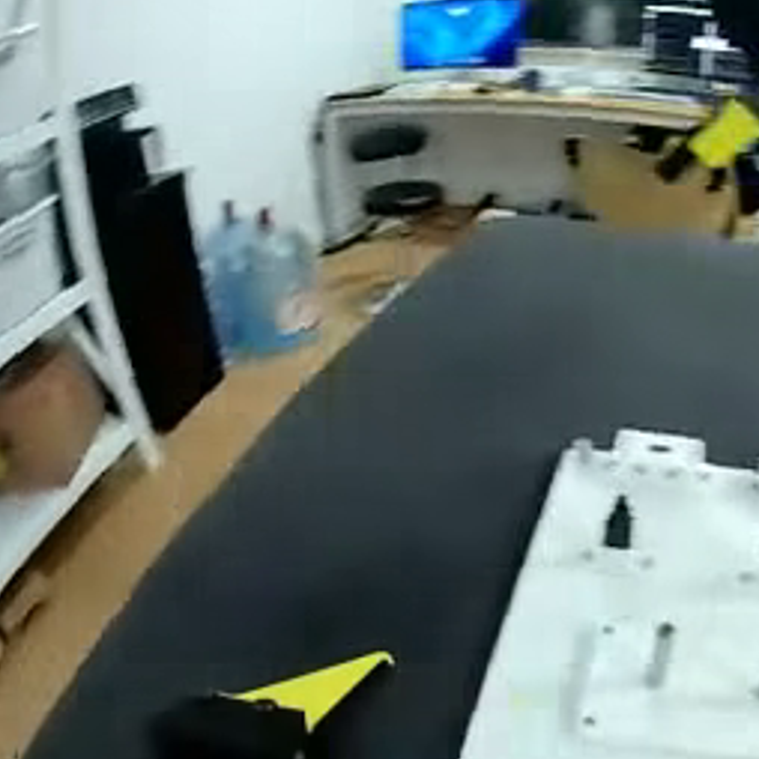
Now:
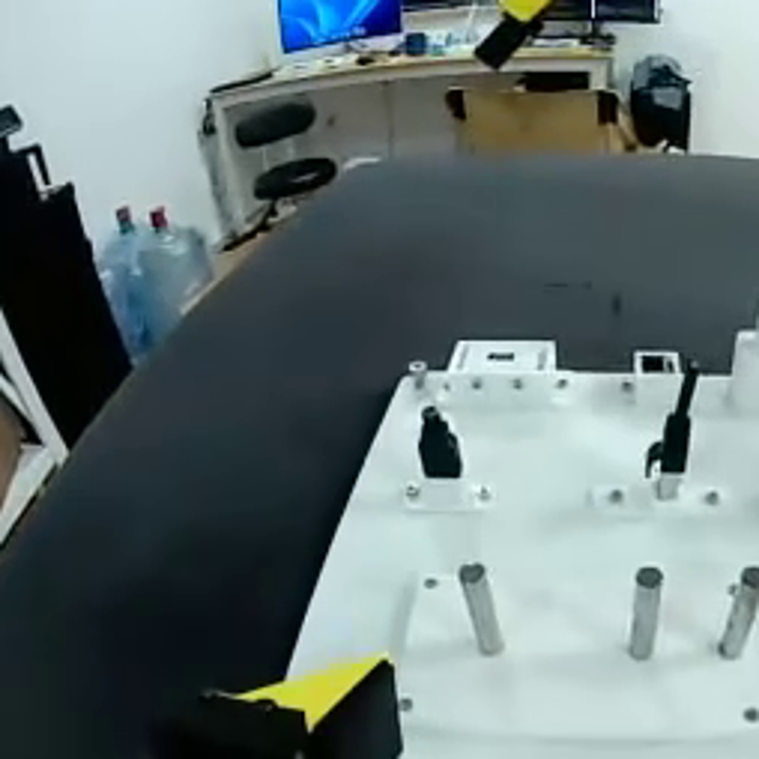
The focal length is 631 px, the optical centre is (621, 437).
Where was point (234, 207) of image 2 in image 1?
[336, 214]
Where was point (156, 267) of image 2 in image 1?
[258, 264]
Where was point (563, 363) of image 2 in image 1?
[708, 458]
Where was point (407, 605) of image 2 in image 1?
[588, 646]
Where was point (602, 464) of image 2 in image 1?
[736, 548]
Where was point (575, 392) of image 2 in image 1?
[715, 485]
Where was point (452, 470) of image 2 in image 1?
[623, 543]
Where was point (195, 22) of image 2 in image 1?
[316, 29]
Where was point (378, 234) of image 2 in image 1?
[525, 299]
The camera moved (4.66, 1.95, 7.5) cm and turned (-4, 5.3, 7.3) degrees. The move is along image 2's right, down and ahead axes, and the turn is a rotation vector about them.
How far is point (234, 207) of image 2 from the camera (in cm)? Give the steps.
Match in image 1: (336, 214)
Lens distortion: too large to triangulate
Estimated depth ~ 229.8 cm
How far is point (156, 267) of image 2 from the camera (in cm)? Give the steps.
Match in image 1: (258, 264)
Lens distortion: too large to triangulate
Estimated depth ~ 144.9 cm
